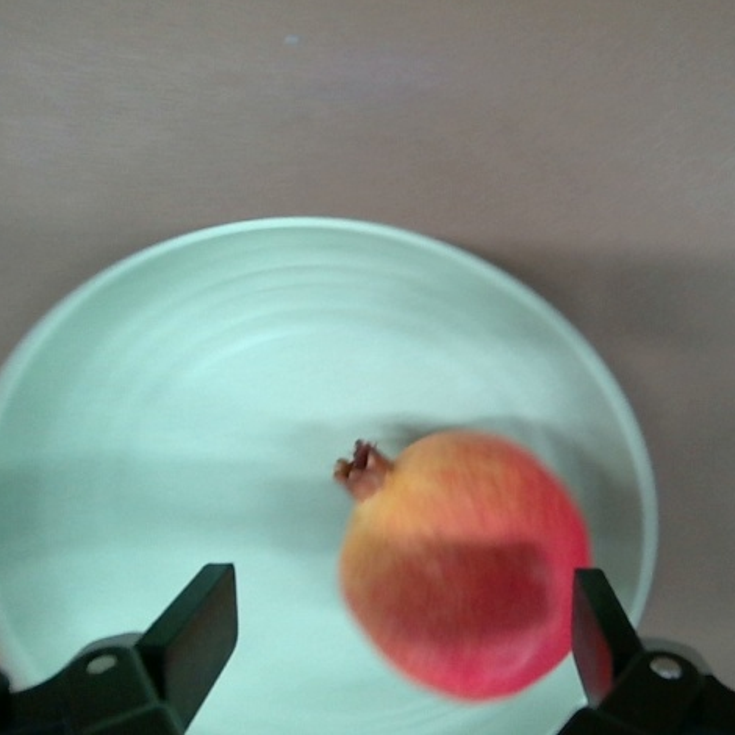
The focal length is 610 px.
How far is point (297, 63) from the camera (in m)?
0.190
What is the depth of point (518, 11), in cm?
18.9
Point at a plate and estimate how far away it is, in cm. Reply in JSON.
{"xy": [147, 391], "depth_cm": 20.4}
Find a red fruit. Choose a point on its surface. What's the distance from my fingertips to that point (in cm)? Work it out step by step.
Where the fingertips would meet: pixel (409, 582), depth: about 16.4 cm
Red fruit: pixel (462, 585), depth: about 16.7 cm
Ahead = object depth - fingertip depth = 16.7 - 16.4 = 0.3 cm
Right of the fingertips: about 1.4 cm
Down from the fingertips: about 0.2 cm
Distance = sqrt(ahead^2 + right^2 + down^2) = sqrt(0.3^2 + 1.4^2 + 0.2^2) = 1.4 cm
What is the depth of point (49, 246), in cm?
20.1
